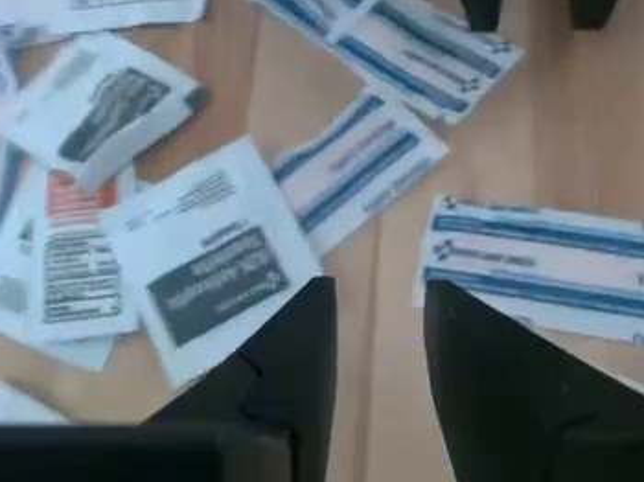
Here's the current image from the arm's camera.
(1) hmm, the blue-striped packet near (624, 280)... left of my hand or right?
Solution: right
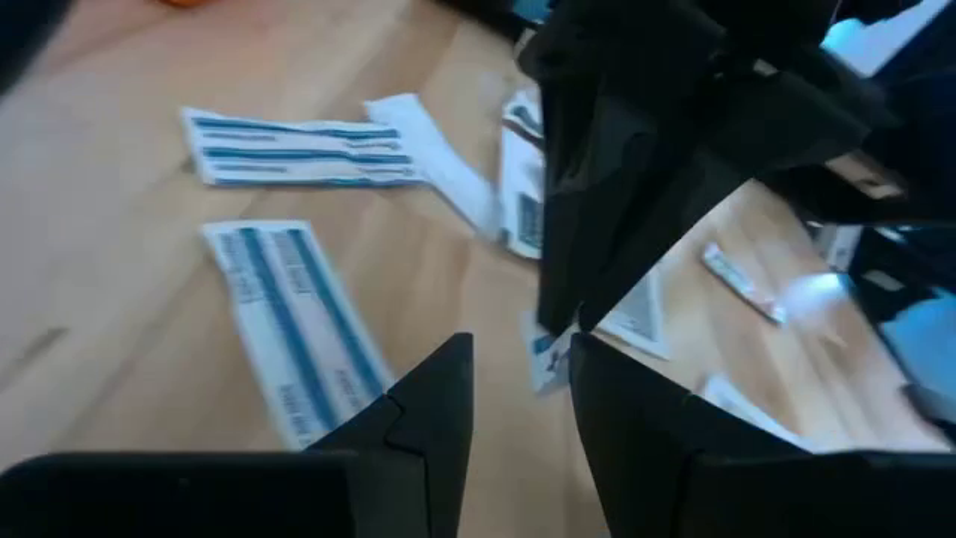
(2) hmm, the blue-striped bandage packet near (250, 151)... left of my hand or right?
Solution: left
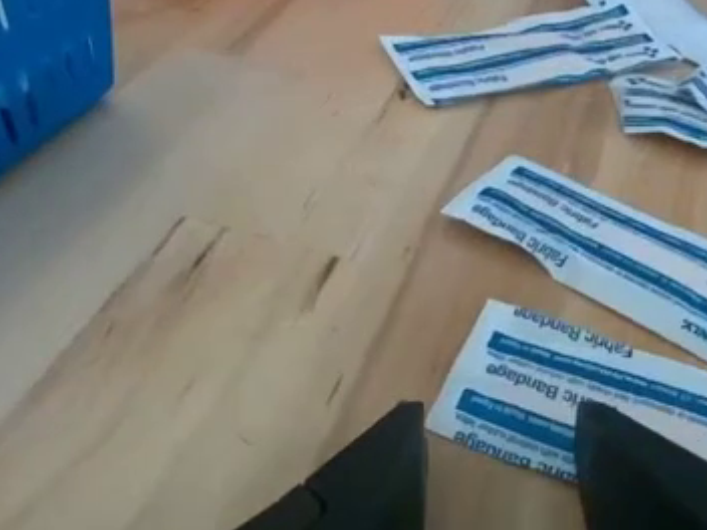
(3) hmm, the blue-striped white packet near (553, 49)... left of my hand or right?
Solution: right
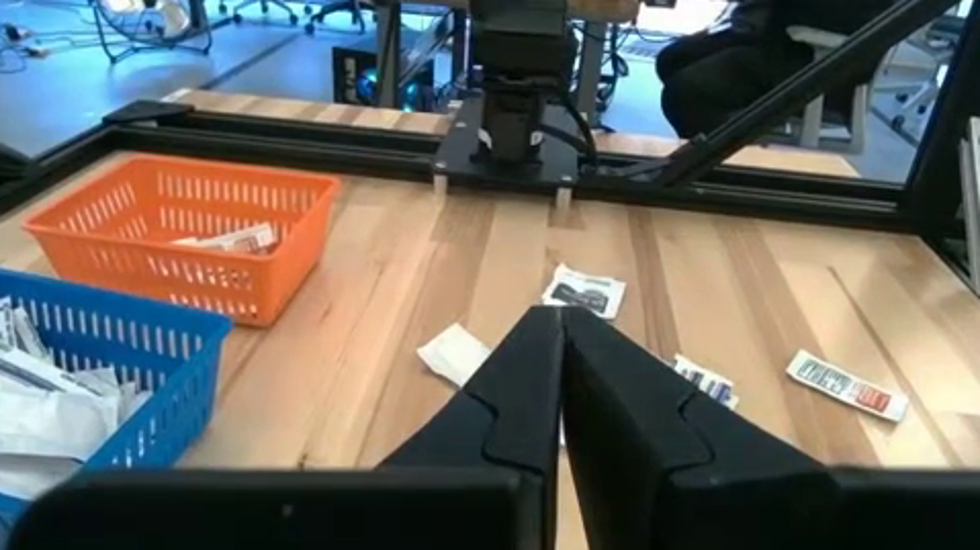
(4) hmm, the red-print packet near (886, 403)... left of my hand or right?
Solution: right
